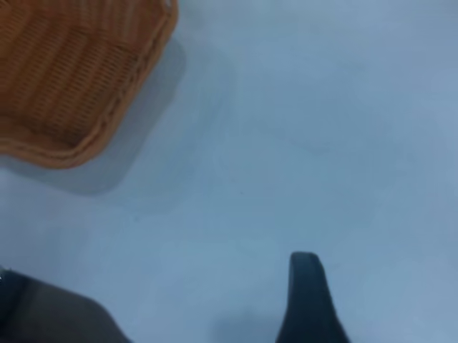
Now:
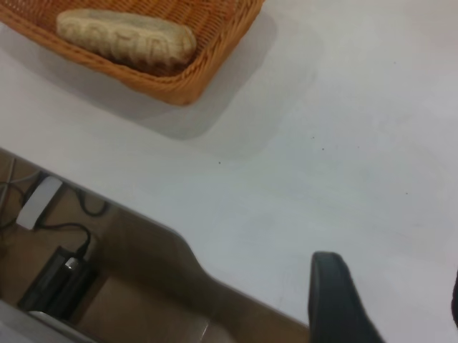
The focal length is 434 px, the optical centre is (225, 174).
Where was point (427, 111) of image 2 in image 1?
[339, 141]
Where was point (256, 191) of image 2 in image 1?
[176, 244]
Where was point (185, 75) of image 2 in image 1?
[82, 148]
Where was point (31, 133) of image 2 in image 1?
out of view
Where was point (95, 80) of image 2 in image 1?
out of view
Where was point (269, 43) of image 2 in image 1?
[178, 74]
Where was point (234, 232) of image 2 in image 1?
[156, 293]
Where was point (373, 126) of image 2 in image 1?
[289, 161]
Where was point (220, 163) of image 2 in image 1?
[135, 217]
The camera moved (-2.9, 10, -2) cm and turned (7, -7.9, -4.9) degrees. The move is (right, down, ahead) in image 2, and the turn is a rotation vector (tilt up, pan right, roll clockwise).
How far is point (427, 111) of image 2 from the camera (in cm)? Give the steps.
In image 1: (339, 141)
Lens distortion: small
Corrected for the turn = (339, 141) rotated by (-7, 7.9, 4.9) degrees = (406, 207)
Parallax in y = 207 − 111 = 96 px
Pixels from centre = 207 − 174 = 33 px
Depth = (focal length × move down − pixels from centre × move ahead) / parallax = (434 × 10 − 33 × (-2)) / 96 = (4340 − (-66)) / 96 = 4406 / 96 = 45.9 cm
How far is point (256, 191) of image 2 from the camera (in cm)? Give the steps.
In image 1: (176, 244)
Lens distortion: small
Corrected for the turn = (176, 244) rotated by (-7, 7.9, 4.9) degrees = (227, 297)
Parallax in y = 297 − 191 = 106 px
Pixels from centre = 297 − 174 = 123 px
Depth = (focal length × move down − pixels from centre × move ahead) / parallax = (434 × 10 − 123 × (-2)) / 106 = (4340 − (-246)) / 106 = 4586 / 106 = 43.3 cm
